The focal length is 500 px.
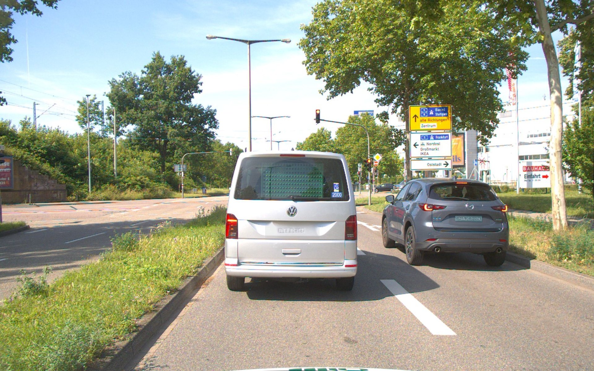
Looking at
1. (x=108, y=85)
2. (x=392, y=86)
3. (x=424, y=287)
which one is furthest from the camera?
(x=108, y=85)

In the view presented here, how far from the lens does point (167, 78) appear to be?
7771 centimetres

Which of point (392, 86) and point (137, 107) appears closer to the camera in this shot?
point (392, 86)

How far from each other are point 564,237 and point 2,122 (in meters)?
53.0

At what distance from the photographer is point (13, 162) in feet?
151

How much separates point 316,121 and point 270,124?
36572 mm

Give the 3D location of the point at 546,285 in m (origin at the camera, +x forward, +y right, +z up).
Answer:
(7.81, 3.83, -1.54)

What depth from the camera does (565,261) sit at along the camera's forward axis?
910 centimetres

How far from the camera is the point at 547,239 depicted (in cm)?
1195

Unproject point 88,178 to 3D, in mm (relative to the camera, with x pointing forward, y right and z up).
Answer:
(51791, -22174, 355)

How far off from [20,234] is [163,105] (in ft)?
192

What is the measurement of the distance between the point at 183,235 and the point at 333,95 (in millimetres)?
15964

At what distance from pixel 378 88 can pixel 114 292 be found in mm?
20633

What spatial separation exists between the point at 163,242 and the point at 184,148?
218 ft

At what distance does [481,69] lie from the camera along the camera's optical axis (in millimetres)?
24849

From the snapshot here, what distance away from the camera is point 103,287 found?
6179 mm

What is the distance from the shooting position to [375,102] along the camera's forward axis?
91.8ft

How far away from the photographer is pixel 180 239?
10.9 m

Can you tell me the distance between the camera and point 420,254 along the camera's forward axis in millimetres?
9303

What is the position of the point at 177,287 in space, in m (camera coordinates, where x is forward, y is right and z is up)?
(6.35, -1.59, -1.28)

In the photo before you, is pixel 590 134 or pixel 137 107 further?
pixel 137 107

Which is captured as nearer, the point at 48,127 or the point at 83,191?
the point at 83,191

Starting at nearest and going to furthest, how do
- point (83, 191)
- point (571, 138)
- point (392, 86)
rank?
1. point (571, 138)
2. point (392, 86)
3. point (83, 191)
